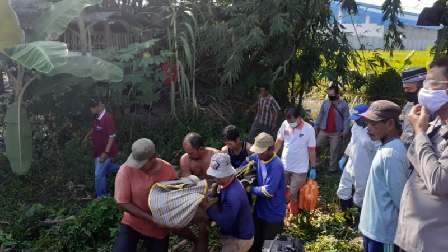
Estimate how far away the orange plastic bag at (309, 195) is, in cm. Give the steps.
Edge pixels: (310, 178), (306, 210)
Actual size ≈ 40.0 cm
Apparent size = √((310 − 306)² + (210 − 178)²) = 32 px
Focal length ≈ 380 px
Distance = focal length × actual size / apparent size = 380 × 40.0 / 32 = 475.0 cm
